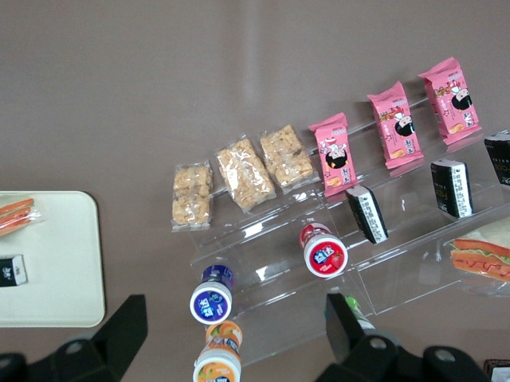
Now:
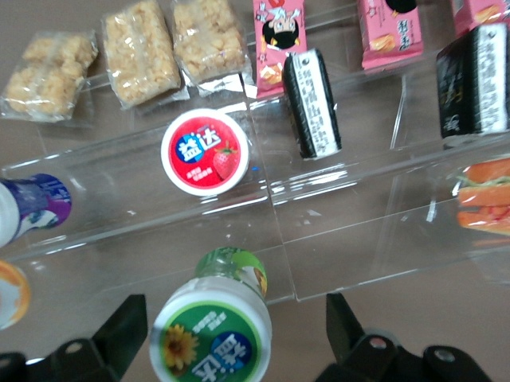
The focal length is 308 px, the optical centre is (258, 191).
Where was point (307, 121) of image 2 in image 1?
[369, 226]
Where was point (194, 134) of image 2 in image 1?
[321, 250]
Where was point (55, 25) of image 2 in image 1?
[182, 159]
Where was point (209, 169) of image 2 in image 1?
[330, 265]
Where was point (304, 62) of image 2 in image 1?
[364, 198]
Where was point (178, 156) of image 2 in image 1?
[314, 261]
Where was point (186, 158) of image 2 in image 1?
[319, 262]
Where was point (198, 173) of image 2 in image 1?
[325, 267]
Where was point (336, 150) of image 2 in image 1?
[386, 238]
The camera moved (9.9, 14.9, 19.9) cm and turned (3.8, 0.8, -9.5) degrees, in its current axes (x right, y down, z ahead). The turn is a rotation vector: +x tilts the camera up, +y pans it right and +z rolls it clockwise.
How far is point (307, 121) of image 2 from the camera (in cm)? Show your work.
Same point in image 1: (369, 226)
Lens distortion: small
With the camera's turn undone = (369, 226) rotated by (-3.8, -0.8, 9.5) degrees = (356, 264)
Shift in y = 264 − 121 = 143 px
Pixels from centre = 264 − 191 = 73 px
Depth = (focal length × move down − pixels from centre × move ahead) / shift = (308 × 14.9 − 73 × 19.9) / 143 = (4589.2 − 1452.7) / 143 = 3136.5 / 143 = 21.9 cm
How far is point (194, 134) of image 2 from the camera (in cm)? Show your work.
Same point in image 1: (321, 250)
Lens distortion: small
With the camera's turn undone = (321, 250) rotated by (-3.8, -0.8, 9.5) degrees = (305, 281)
Shift in y = 281 − 134 = 147 px
Pixels from centre = 281 − 191 = 90 px
Depth = (focal length × move down − pixels from centre × move ahead) / shift = (308 × 14.9 − 90 × 19.9) / 147 = (4589.2 − 1791) / 147 = 2798.2 / 147 = 19.0 cm
